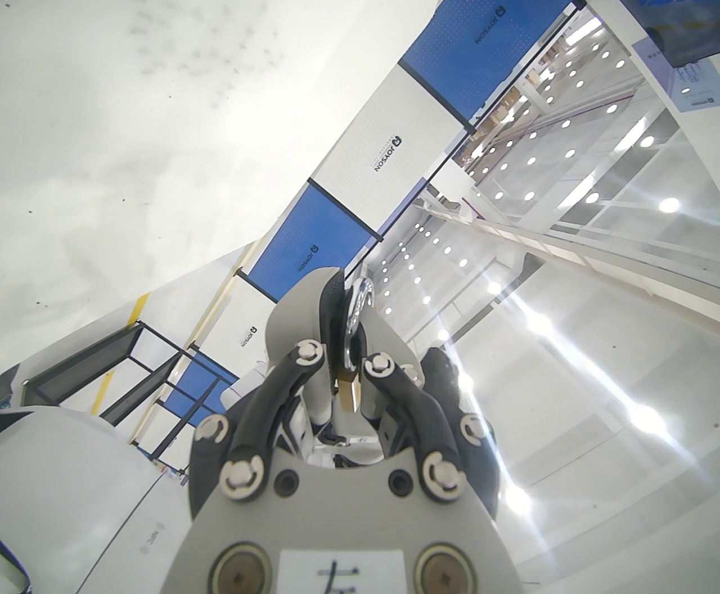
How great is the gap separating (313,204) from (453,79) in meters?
1.895

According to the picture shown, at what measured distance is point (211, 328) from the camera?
4368 mm

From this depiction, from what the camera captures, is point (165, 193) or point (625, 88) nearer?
point (165, 193)

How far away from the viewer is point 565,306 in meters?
7.172

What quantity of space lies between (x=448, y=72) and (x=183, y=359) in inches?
210.48

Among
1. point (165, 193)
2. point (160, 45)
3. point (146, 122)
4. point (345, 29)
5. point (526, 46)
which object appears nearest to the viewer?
point (160, 45)

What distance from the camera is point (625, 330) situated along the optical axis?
6061mm

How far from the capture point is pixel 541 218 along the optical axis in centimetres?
751.2

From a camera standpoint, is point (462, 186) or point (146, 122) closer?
point (146, 122)

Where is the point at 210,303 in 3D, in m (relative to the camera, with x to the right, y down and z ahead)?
(-1.960, 0.072, 3.720)

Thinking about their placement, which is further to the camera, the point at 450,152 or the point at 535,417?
the point at 535,417

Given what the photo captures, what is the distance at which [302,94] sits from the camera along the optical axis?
303 mm

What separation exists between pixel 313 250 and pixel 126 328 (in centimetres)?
208.4

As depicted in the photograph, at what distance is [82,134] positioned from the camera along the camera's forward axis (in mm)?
131

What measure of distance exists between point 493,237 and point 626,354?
4779 millimetres

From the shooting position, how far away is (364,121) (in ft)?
9.116

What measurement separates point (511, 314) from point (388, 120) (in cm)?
743.8

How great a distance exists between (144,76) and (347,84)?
1.129ft

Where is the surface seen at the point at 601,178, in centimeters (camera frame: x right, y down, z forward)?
(623.0, -297.4, 626.0)

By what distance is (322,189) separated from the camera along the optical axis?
122.74 inches

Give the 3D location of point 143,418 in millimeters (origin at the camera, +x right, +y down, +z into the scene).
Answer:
(-3935, 2276, 4896)

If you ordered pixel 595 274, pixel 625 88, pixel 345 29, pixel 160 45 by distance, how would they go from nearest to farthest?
pixel 160 45, pixel 345 29, pixel 625 88, pixel 595 274

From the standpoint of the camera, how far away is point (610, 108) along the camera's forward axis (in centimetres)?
584.2
